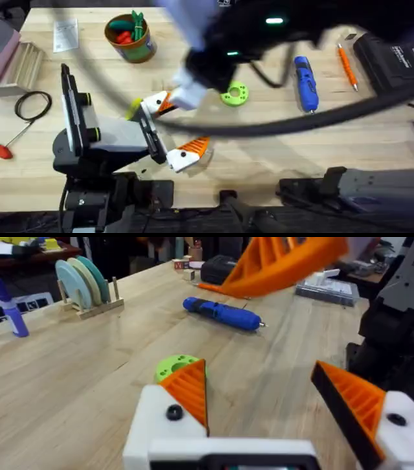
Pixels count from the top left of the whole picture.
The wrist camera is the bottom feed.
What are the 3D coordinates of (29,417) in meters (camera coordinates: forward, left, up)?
(0.330, 0.247, -0.086)

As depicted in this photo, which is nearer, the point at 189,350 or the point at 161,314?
the point at 189,350

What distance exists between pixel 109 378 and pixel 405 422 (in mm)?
389

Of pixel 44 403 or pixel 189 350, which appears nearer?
pixel 44 403

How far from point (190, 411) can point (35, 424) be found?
29.5 cm

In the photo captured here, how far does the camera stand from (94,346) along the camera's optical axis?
0.47m

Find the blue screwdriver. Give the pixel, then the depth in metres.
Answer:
(223,311), 0.569 metres

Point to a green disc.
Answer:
[175, 367]

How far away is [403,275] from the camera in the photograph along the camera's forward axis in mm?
329

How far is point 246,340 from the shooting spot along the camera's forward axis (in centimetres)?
54.2

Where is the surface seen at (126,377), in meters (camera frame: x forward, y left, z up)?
(0.410, 0.136, -0.038)

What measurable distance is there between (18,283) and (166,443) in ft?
5.25

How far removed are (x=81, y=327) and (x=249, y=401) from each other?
1.325ft

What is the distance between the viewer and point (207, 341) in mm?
524

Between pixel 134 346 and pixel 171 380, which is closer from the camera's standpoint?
pixel 171 380

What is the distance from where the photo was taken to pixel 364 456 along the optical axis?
14.1 cm

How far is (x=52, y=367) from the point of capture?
1.360 feet

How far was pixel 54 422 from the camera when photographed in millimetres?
327

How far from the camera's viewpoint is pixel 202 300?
60.8 cm
